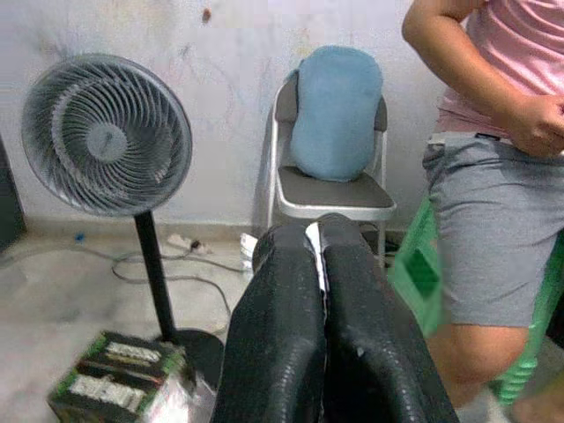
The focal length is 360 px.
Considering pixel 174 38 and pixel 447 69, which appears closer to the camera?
pixel 447 69

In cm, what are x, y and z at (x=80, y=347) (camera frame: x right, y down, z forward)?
(-54.9, 38.4, 98.1)

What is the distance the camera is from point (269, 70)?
124.6 cm

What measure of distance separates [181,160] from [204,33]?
0.752m

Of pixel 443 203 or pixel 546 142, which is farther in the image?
pixel 443 203

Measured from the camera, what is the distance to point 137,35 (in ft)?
3.809

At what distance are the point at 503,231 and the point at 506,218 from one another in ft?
0.075

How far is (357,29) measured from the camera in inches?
47.79

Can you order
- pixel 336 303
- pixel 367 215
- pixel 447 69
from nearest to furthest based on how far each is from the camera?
1. pixel 336 303
2. pixel 447 69
3. pixel 367 215

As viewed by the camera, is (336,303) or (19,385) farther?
(19,385)

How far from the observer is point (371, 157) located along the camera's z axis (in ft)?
4.084

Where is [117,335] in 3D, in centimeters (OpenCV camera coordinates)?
(-39.6, 31.0, 86.8)

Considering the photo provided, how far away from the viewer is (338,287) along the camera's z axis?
0.066 meters

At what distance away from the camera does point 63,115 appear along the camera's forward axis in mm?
565

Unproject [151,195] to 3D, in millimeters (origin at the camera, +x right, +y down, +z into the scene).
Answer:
(-224, -20, 618)

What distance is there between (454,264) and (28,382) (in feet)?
3.335

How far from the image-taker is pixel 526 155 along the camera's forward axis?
0.635 metres

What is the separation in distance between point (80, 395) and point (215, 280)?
1.834ft

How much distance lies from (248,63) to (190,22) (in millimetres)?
217

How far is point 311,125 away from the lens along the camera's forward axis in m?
1.189

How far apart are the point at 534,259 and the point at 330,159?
0.700 m

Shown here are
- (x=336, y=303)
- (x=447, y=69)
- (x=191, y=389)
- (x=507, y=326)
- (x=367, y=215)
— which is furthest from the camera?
(x=367, y=215)

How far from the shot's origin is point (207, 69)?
48.21 inches
